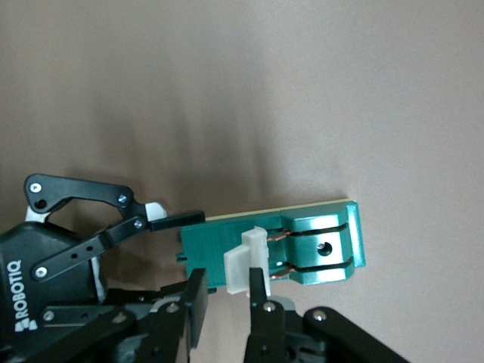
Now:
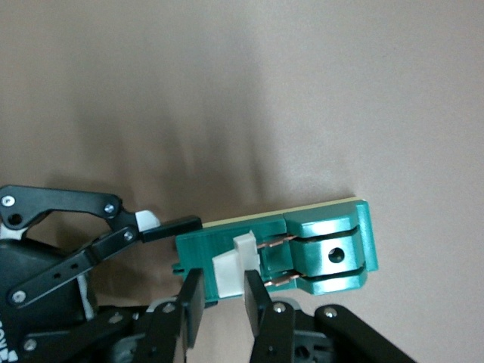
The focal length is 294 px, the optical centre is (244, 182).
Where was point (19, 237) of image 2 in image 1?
[42, 221]
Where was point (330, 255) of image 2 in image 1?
[319, 249]
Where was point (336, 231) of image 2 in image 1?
[325, 227]
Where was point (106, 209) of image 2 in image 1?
[119, 199]
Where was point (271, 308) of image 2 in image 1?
on the gripper
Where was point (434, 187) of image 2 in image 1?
[422, 192]
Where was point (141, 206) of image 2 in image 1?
[150, 199]
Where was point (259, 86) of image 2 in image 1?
[262, 93]
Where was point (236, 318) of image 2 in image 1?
[233, 306]
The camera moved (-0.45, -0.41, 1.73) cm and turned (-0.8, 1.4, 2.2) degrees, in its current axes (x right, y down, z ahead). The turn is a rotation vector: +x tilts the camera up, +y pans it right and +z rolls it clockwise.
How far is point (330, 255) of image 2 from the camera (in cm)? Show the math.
In image 1: (319, 249)
Lens distortion: small
Without the rotation = (319, 249) rotated by (0.8, -1.4, -2.2) degrees = (314, 242)
Disparity in x = 314 - 330 = -16 px
Pixels from centre = 314 - 244 = 70 px
Depth = (focal length * move right - pixels from centre * move ahead) / disparity = (294 * (-0.45) - 70 * 1.73) / (-16) = (-132.3 - 121.1) / (-16) = -253.4 / (-16) = 15.8 cm
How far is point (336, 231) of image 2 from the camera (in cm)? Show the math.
In image 1: (325, 227)
Lens distortion: small
Without the rotation = (325, 227) rotated by (0.8, -1.4, -2.2) degrees = (319, 220)
Disparity in x = 319 - 336 = -17 px
Pixels from centre = 319 - 244 = 75 px
Depth = (focal length * move right - pixels from centre * move ahead) / disparity = (294 * (-0.45) - 75 * 1.73) / (-17) = (-132.3 - 129.75) / (-17) = -262.05 / (-17) = 15.4 cm
